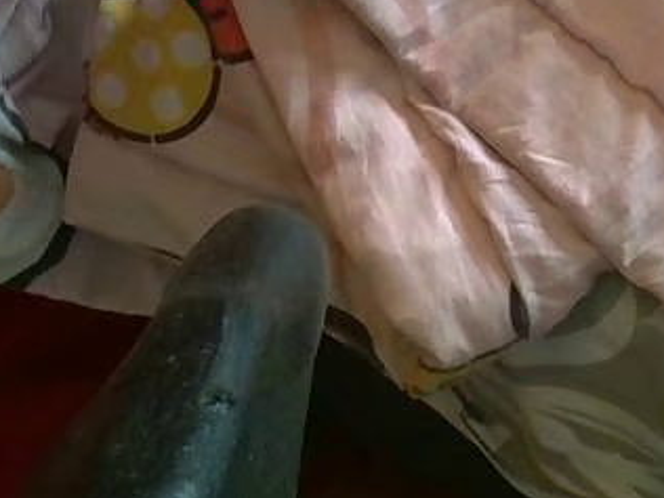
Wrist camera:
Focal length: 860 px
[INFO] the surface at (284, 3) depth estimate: 333 mm
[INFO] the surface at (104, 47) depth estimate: 366 mm
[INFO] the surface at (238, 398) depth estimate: 67 mm
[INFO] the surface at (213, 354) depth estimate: 69 mm
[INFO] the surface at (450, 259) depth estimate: 313 mm
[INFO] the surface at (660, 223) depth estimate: 302 mm
